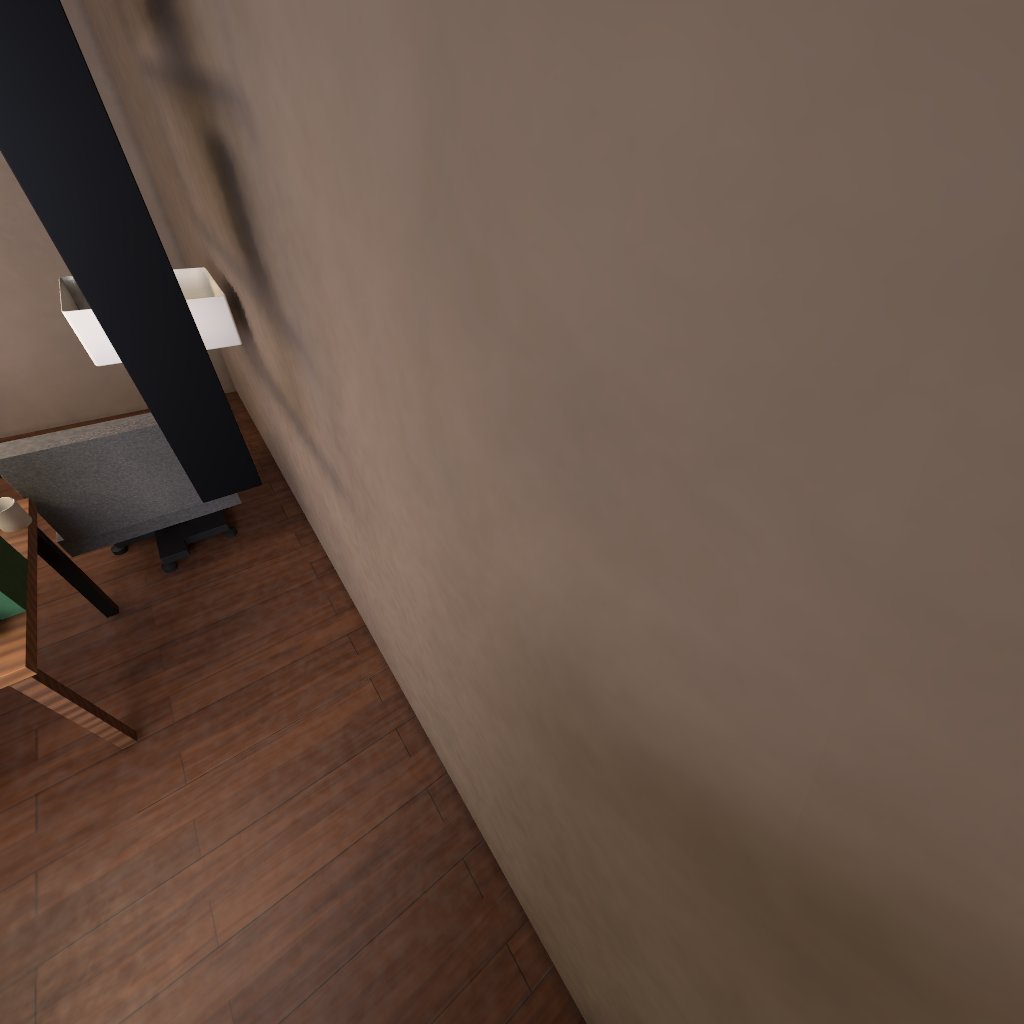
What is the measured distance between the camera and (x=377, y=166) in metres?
0.45

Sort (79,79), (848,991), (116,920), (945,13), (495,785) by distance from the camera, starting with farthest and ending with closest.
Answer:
(116,920) → (495,785) → (79,79) → (848,991) → (945,13)

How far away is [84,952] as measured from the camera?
1.32m

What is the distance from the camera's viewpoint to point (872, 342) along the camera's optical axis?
0.18 m

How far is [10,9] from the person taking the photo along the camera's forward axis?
0.52m

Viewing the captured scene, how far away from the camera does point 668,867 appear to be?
50.3cm

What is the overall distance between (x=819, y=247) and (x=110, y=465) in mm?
2461

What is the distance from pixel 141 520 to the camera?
2.00 meters

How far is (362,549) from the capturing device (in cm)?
142.4

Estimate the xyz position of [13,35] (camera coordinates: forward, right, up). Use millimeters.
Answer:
(533, -640, 611)

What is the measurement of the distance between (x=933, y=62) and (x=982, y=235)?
2.36 inches

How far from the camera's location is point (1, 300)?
100.54 inches

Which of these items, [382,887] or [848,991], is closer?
[848,991]

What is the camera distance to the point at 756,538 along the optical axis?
0.26 m

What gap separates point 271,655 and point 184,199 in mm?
2073

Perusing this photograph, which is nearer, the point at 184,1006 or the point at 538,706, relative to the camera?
the point at 538,706

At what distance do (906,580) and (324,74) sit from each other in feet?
2.33

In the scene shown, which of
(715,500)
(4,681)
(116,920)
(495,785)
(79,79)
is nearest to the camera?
(715,500)

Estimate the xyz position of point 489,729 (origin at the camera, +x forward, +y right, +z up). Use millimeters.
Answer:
(944, -51, -494)

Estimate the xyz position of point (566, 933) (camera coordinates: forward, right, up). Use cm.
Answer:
(108.0, 14.2, -109.5)

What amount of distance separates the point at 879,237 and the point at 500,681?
741 millimetres

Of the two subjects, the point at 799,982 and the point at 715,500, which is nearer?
the point at 715,500

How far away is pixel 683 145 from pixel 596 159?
0.06 metres
